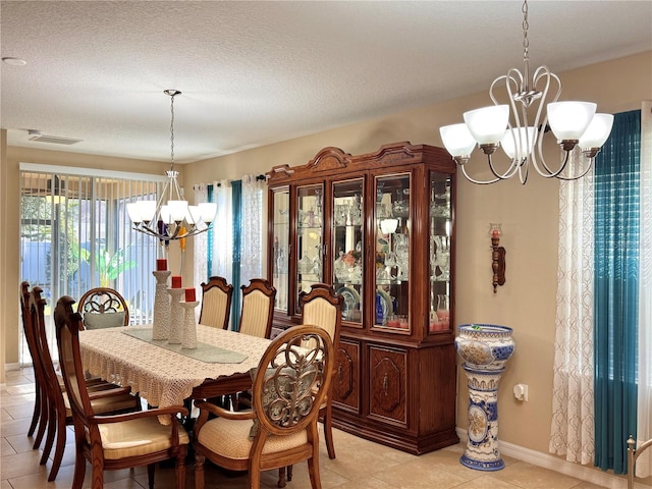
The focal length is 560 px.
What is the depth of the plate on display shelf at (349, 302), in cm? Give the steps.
Edges: (346, 286), (355, 322)
True size ~ 30.6 cm
Apparent size = sqrt((355 - 346)**2 + (322 - 286)**2) = 37 px
Distance = focal length * true size / apparent size = 560 * 30.6 / 37 = 463.1 cm
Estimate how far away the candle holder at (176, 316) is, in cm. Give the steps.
Edges: (175, 288), (175, 344)
True size ~ 37.0 cm
Apparent size = 344 - 288 = 56 px
Distance = focal length * true size / apparent size = 560 * 37.0 / 56 = 370.0 cm
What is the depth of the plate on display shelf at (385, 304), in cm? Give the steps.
Edges: (383, 289), (383, 320)
True size ~ 23.6 cm
Apparent size = 320 - 289 = 31 px
Distance = focal length * true size / apparent size = 560 * 23.6 / 31 = 426.3 cm
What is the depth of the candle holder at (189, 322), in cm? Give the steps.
Edges: (189, 301), (188, 349)
True size ~ 30.2 cm
Apparent size = sqrt((189 - 188)**2 + (349 - 301)**2) = 48 px
Distance = focal length * true size / apparent size = 560 * 30.2 / 48 = 352.3 cm
